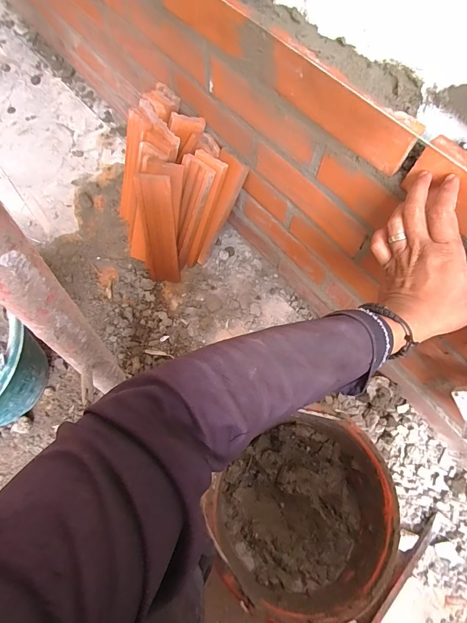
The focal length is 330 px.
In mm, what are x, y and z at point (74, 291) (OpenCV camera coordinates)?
(-337, -41, 696)

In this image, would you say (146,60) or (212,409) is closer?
(212,409)

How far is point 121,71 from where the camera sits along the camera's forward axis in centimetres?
77.5

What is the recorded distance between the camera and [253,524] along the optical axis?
0.431m

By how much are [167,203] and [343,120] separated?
315 millimetres

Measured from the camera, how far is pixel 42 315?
0.262 m

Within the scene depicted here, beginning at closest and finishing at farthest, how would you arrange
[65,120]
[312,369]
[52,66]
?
[312,369], [65,120], [52,66]

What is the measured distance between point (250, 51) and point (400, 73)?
199 millimetres

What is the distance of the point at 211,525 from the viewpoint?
38.6cm

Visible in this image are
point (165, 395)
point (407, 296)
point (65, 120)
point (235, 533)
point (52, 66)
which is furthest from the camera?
point (52, 66)

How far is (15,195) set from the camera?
0.805m

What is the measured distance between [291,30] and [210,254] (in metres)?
0.416

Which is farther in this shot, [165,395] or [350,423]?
[350,423]

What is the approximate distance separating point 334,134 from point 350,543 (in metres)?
0.531

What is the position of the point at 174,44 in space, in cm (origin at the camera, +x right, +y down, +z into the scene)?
(-9.8, -44.7, 55.2)

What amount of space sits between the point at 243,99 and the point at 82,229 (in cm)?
46.5

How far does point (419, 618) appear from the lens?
493 millimetres

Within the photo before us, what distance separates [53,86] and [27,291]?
106.9 cm

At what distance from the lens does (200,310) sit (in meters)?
0.692

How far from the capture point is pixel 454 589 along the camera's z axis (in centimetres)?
50.8

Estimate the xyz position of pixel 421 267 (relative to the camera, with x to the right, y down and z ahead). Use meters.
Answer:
(0.180, -0.042, 0.315)

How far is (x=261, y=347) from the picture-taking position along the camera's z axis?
0.795ft

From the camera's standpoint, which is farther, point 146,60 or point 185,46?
point 146,60
